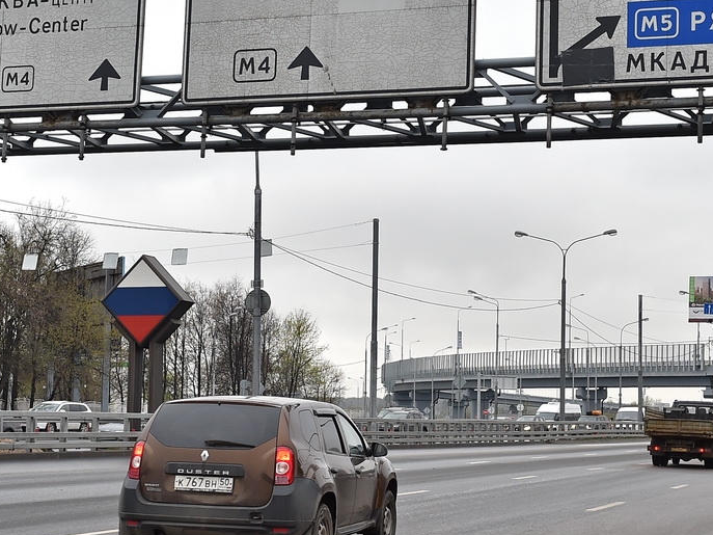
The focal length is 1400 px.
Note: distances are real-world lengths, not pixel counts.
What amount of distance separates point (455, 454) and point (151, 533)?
3707cm

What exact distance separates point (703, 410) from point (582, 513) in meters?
23.4

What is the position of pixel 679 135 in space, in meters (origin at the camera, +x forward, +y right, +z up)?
(24.54, 5.65, 2.31)

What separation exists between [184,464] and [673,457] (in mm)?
32971

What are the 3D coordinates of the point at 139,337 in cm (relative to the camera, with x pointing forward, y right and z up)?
(3158, -488, -156)

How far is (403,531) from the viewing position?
57.3 feet

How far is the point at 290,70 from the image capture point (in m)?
24.8

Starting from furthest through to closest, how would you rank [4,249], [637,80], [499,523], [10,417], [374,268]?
[4,249] > [374,268] > [10,417] > [637,80] > [499,523]

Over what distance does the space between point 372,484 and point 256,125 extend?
12887mm

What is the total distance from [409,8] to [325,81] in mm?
1931

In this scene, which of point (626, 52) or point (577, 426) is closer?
point (626, 52)

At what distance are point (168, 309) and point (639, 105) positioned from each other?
12.2 meters

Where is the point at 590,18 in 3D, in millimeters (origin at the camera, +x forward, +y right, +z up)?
(23430, 3913, 4175)

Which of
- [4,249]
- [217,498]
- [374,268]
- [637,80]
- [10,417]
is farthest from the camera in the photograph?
[4,249]

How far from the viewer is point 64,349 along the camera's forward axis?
73.6 metres

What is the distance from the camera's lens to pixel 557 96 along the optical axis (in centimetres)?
2437

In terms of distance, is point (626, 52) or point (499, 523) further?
point (626, 52)

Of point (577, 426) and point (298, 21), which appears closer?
point (298, 21)

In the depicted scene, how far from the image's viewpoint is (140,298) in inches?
1239

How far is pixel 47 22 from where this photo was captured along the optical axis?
2654 centimetres

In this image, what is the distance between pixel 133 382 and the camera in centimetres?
3415

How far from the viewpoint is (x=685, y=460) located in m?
45.1

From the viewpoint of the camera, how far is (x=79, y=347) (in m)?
73.5
